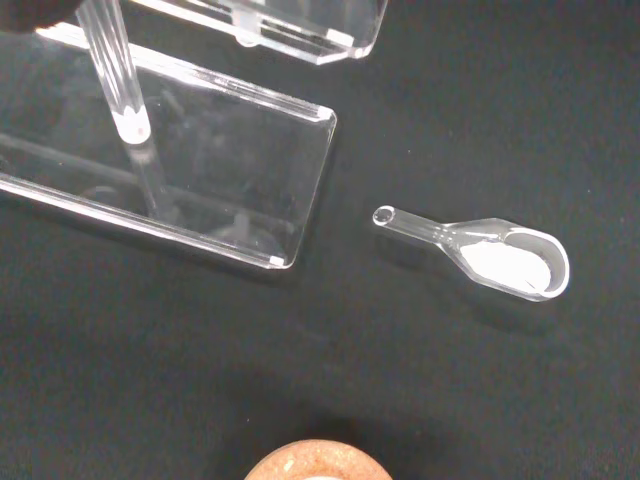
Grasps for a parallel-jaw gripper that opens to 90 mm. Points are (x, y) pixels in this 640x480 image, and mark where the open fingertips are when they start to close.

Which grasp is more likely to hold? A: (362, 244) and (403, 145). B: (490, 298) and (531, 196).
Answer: B

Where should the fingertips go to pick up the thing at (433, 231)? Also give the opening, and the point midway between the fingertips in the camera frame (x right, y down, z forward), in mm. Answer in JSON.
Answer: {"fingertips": [[482, 287], [526, 200]], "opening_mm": 59, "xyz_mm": [98, 1, 331]}

